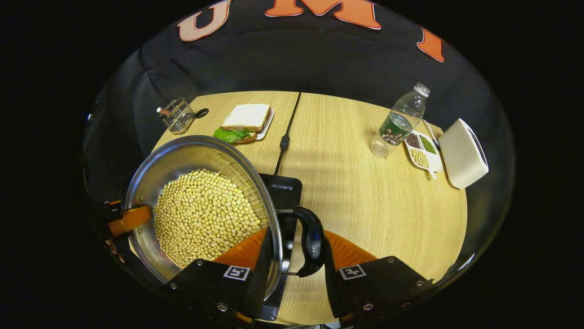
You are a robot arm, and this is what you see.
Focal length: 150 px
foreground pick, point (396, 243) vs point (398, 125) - Point (396, 243).
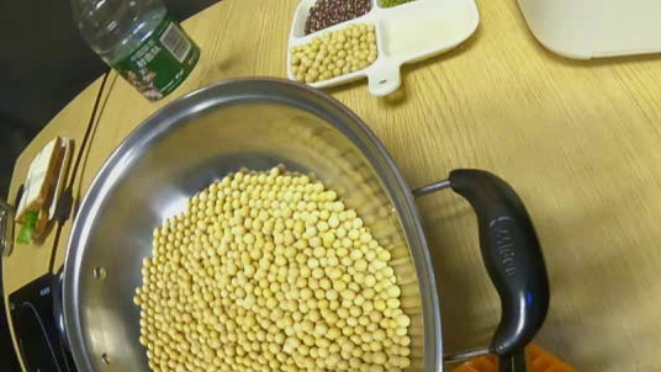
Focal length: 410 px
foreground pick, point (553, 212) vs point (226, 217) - Point (553, 212).
